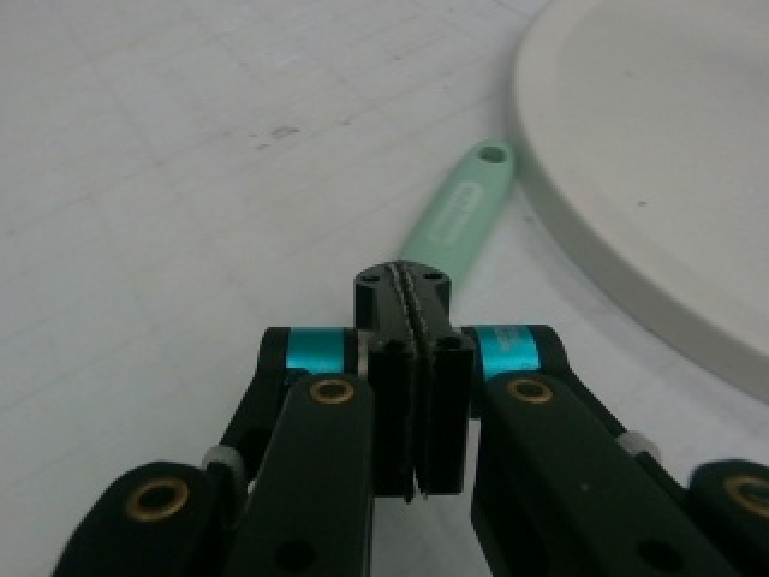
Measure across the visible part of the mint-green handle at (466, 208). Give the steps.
Actual size ≈ 1.7 cm
Endpoints: (440, 191), (492, 225)
Size in the image = √((492 - 440)² + (225 - 191)²) = 62 px
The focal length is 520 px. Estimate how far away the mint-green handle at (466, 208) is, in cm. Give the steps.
Depth = focal length × actual size / size in the image = 520 × 1.7 / 62 = 14.3 cm
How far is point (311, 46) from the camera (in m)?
0.20
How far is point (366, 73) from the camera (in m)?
0.19
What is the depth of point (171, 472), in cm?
5.8
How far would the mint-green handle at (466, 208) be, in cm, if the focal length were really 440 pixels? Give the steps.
Depth = focal length × actual size / size in the image = 440 × 1.7 / 62 = 12.1 cm
